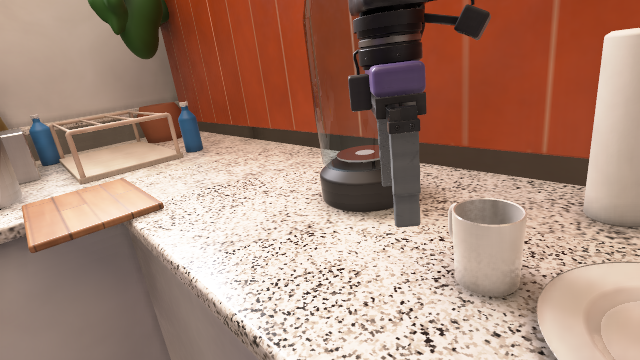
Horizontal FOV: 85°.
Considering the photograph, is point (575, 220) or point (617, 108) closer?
point (617, 108)

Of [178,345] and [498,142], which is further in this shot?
[178,345]

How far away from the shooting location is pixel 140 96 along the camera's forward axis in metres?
2.105

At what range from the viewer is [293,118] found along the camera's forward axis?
1.260m

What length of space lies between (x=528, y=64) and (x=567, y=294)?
458 millimetres

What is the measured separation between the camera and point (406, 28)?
1.072ft

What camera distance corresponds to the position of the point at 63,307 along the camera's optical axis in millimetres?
1005

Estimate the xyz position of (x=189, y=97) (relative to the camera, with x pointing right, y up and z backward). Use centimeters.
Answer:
(-70.3, 44.4, -190.1)

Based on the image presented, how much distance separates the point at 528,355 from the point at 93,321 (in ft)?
3.841

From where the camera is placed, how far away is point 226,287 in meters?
0.501

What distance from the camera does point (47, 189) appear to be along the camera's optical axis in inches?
45.68

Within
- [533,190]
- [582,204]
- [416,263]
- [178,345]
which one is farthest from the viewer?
[178,345]

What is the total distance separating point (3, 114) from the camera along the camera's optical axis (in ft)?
5.645

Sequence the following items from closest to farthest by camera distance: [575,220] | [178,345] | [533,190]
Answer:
[575,220], [533,190], [178,345]

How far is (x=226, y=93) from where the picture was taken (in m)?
1.577

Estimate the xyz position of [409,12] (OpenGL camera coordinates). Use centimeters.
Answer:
(8.1, 15.2, -32.1)

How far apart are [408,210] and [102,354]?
1.184m

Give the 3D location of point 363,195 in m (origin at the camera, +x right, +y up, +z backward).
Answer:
(0.082, -0.029, -0.666)

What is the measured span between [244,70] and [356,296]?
1.177m

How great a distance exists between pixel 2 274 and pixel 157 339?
49.7 centimetres

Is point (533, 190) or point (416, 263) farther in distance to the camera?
point (533, 190)

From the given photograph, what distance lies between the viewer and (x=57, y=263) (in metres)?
0.979

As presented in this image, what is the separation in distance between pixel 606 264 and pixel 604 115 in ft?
0.716
